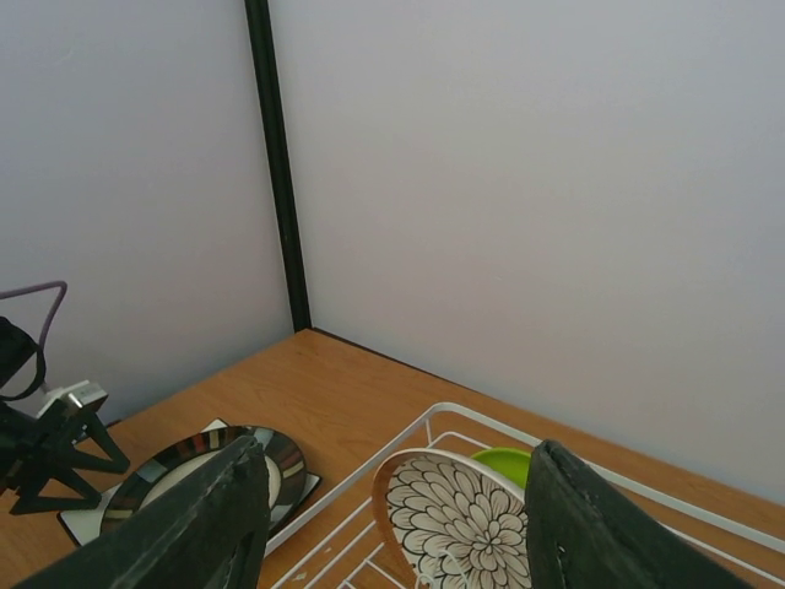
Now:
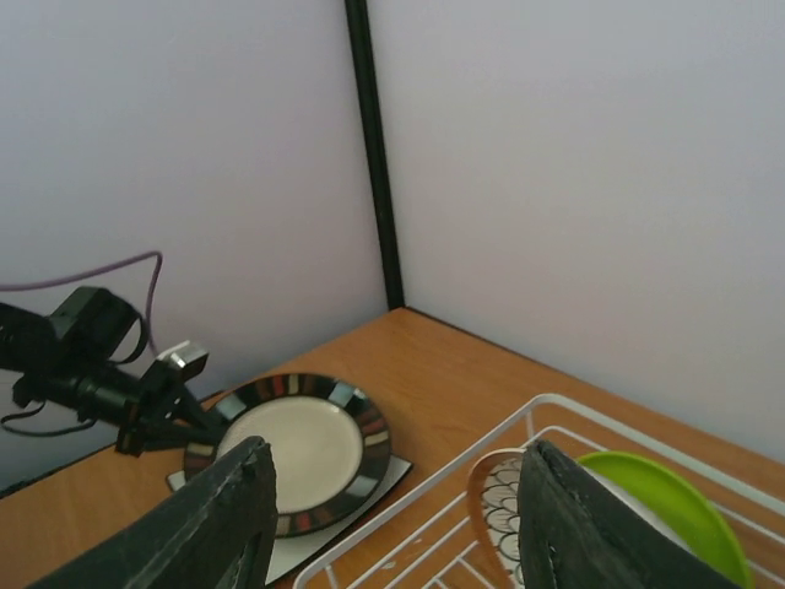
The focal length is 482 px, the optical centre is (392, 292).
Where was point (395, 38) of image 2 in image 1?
[300, 72]
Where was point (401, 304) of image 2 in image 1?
[307, 326]
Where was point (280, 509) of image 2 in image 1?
hidden
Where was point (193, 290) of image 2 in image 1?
[87, 314]
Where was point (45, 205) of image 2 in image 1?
out of view
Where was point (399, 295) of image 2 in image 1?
[305, 316]
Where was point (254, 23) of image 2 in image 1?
[157, 47]
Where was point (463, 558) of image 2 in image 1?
[370, 560]
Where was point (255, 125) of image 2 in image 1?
[158, 147]
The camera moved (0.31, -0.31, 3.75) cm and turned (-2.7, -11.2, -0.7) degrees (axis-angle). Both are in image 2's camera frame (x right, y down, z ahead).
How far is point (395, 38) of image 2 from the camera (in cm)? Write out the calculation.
Same point in image 1: (300, 72)
Lens distortion: small
Without the rotation = (300, 72) rotated by (2.7, 11.2, 0.7) degrees = (397, 47)
Parallax in y = 47 - 38 = 9 px, too small to triangulate
Depth by eye ≈ 77.2 cm
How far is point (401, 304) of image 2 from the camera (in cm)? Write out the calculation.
Same point in image 1: (307, 326)
Lens distortion: small
Without the rotation = (307, 326) rotated by (2.7, 11.2, 0.7) degrees = (402, 302)
Parallax in y = 302 - 304 = -2 px, too small to triangulate
Depth by eye ≈ 102.3 cm
